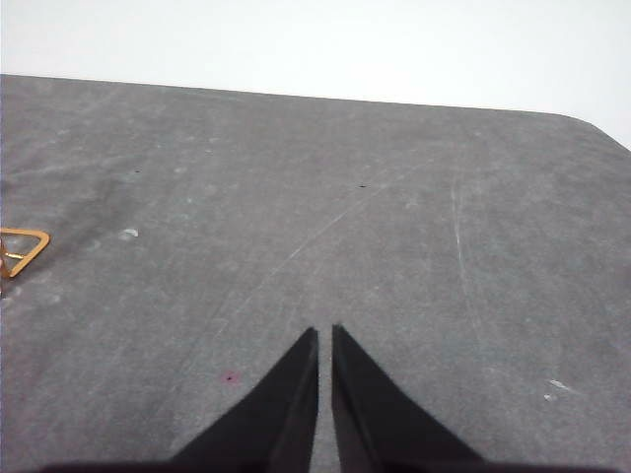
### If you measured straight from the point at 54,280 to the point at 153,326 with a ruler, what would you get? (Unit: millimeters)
About 85 mm.

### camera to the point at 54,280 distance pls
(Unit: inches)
About 11.9 in.

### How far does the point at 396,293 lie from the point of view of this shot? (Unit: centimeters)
About 32.0 cm.

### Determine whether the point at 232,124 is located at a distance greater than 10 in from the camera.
Yep.

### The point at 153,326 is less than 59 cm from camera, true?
Yep.

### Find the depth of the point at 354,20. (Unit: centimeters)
About 63.3 cm.

